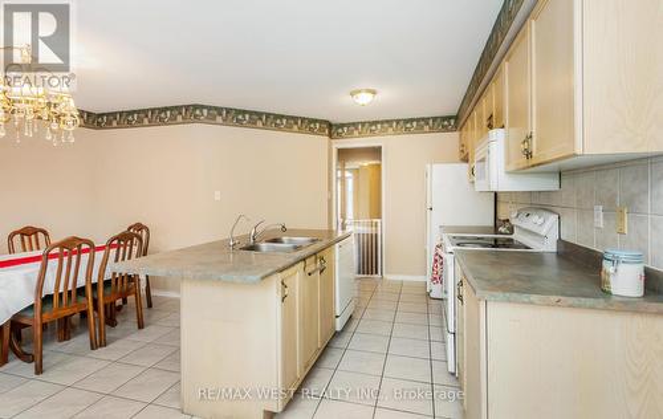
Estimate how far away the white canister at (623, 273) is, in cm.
110.7
